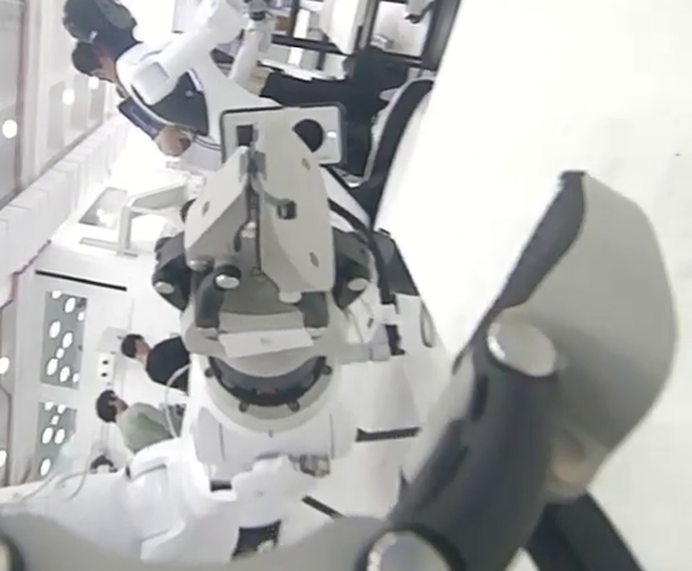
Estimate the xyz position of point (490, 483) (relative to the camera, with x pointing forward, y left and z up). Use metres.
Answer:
(0.081, -0.016, -0.023)

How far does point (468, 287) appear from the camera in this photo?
46.2 cm

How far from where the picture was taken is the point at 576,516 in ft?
0.319

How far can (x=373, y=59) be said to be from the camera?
2.227 m

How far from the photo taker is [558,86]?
35.3cm

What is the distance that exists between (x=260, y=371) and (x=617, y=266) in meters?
0.198

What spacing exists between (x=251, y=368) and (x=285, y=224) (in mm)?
108

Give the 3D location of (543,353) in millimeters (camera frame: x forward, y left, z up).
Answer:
(85, -25, -8)

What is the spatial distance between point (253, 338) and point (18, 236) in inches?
199.21

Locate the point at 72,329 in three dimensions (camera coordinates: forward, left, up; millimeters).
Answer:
(4969, 2499, -394)

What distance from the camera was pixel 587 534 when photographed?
0.096 meters

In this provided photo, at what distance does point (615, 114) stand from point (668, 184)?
0.055 m

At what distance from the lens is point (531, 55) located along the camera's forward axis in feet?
1.263

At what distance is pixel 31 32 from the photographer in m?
4.187

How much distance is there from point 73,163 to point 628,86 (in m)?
5.422

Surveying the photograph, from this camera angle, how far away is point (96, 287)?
4.927 meters

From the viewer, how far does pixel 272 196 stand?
0.178 metres
